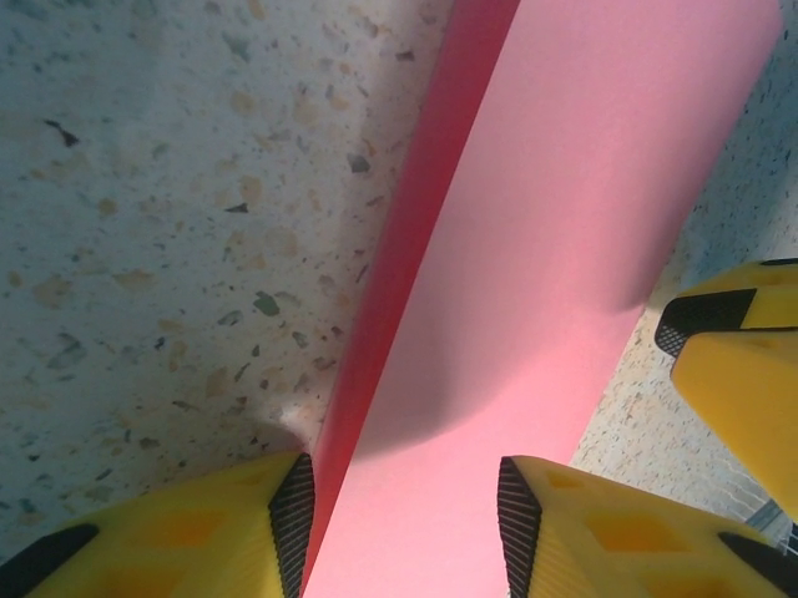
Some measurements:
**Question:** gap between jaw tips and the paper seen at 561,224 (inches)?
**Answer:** around 2.3 in

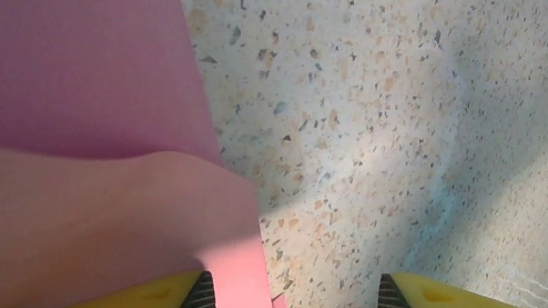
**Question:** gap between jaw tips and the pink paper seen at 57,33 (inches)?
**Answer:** around 2.7 in

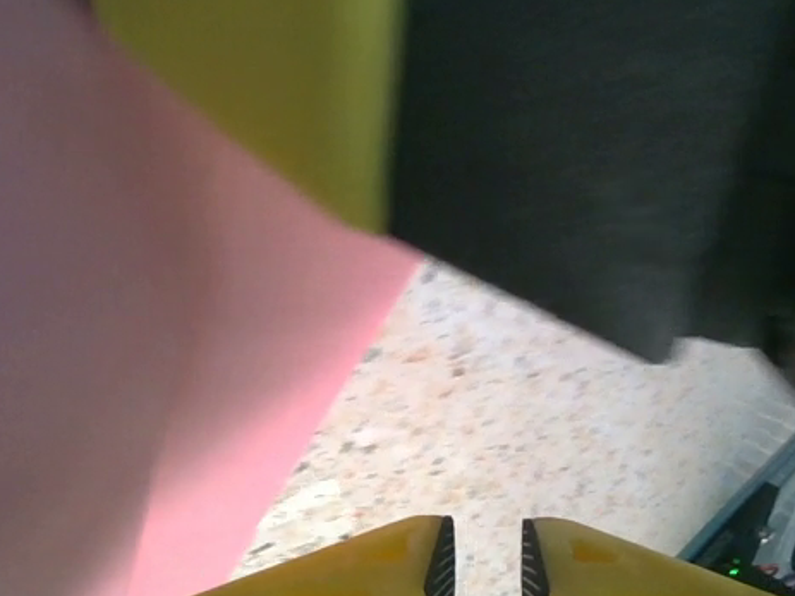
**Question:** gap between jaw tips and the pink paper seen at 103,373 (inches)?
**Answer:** around 2.2 in

